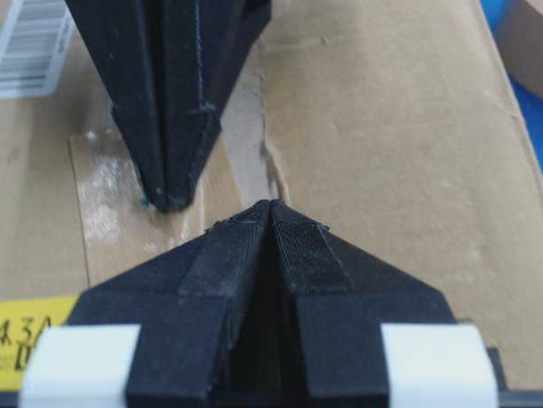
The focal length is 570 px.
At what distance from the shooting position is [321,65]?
17.7 cm

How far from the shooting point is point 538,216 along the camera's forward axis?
14.6 centimetres

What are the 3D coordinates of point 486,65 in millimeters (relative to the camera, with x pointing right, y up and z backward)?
(65, 42, -171)

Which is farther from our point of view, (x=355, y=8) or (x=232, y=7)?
(x=355, y=8)

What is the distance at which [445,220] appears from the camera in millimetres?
149

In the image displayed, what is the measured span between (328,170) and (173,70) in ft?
0.18

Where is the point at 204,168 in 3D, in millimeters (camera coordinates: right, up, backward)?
(-17, 9, -146)

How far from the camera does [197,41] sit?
12.2 cm

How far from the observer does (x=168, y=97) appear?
0.13 m

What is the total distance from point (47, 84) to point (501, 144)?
0.457 ft

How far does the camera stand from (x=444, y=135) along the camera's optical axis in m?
0.16

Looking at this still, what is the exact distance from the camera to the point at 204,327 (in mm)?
69

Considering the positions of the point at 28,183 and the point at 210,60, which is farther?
the point at 28,183

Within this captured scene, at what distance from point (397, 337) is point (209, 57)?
0.265 ft

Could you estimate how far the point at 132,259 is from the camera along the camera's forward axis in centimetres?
14.9

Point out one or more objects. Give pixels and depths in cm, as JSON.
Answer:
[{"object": "barcode label", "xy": [30, 41], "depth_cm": 19.1}]

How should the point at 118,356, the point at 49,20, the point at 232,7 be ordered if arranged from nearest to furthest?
the point at 118,356
the point at 232,7
the point at 49,20

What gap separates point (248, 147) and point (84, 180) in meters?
0.05
